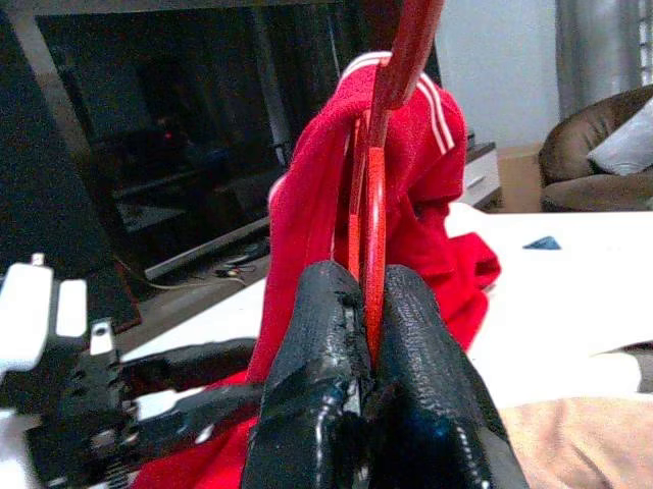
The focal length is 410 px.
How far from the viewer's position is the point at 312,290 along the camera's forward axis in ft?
0.250

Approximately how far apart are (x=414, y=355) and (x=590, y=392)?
0.640 ft

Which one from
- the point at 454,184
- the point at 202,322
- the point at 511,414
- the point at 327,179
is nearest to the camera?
the point at 327,179

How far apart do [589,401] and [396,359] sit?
0.186 meters

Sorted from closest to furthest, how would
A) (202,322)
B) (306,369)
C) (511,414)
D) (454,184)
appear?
(306,369)
(511,414)
(454,184)
(202,322)

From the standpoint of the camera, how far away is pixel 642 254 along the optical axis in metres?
0.453

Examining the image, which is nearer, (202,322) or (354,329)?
(354,329)

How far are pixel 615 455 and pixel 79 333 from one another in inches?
9.33

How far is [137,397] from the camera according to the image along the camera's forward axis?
238 millimetres

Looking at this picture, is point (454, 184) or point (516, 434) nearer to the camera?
point (516, 434)

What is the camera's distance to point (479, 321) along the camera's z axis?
1.020ft

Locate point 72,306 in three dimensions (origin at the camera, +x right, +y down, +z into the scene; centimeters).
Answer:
(-11.8, 3.0, 19.4)

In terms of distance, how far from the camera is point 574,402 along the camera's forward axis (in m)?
0.198

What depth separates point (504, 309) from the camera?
0.319m

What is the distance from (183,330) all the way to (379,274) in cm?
60.8

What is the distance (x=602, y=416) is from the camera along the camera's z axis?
0.614 ft

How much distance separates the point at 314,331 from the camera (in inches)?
2.59

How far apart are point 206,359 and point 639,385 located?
0.774ft

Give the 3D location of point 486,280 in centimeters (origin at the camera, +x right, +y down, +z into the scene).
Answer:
(14.4, 3.5, 37.0)

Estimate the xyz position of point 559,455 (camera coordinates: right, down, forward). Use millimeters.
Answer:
(98, 89, 172)

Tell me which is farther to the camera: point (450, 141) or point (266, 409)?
point (450, 141)

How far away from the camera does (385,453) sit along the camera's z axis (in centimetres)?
5.9

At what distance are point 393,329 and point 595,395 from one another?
0.191 m
